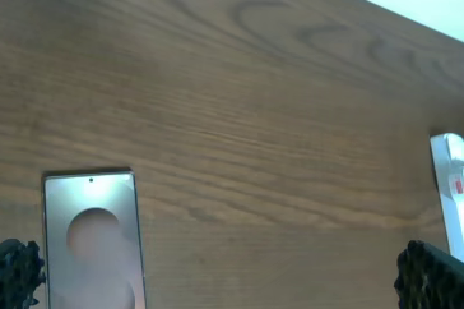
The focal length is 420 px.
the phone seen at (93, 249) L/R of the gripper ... Left
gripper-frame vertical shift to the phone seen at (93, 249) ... 17.3 cm down
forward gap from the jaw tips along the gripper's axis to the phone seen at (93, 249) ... 18.5 cm
